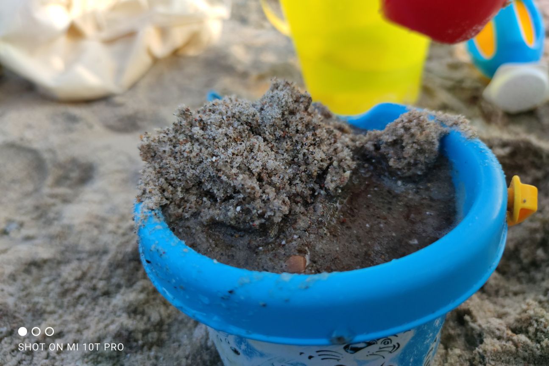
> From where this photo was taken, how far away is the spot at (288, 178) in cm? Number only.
29.8
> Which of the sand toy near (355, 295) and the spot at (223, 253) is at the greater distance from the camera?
spot at (223, 253)
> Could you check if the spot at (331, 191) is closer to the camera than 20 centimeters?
no
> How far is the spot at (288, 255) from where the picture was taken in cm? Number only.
28.0
